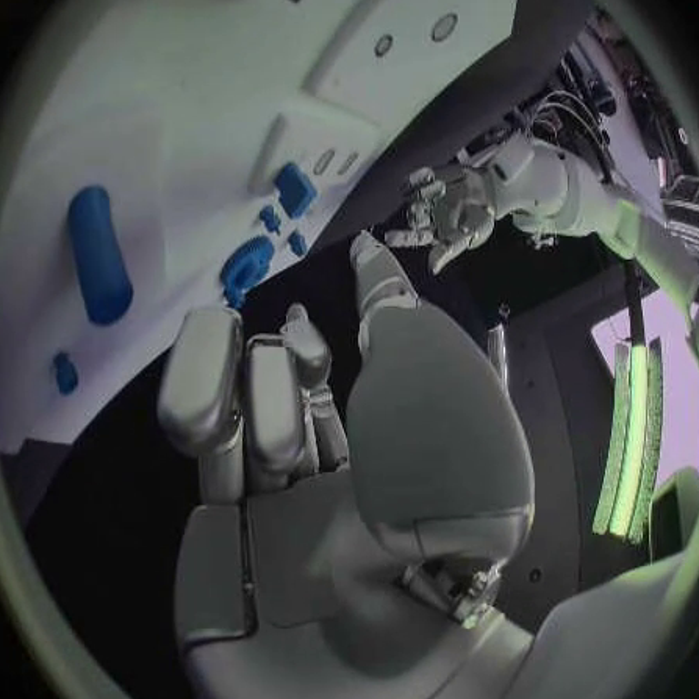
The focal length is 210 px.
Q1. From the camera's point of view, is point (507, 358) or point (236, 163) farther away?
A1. point (507, 358)

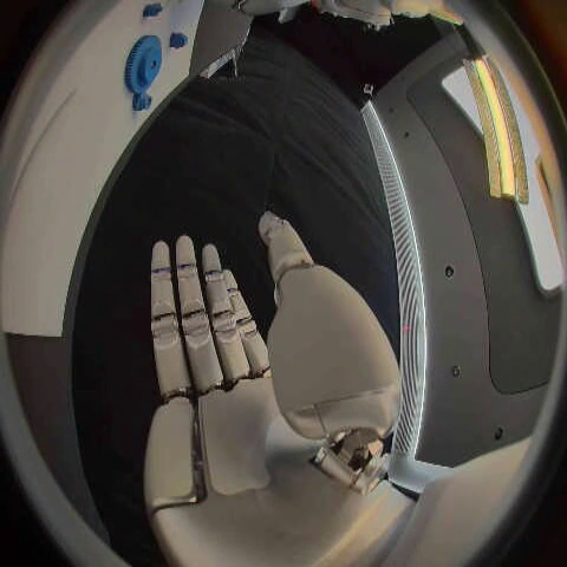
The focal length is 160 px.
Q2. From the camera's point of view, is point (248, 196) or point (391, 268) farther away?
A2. point (391, 268)

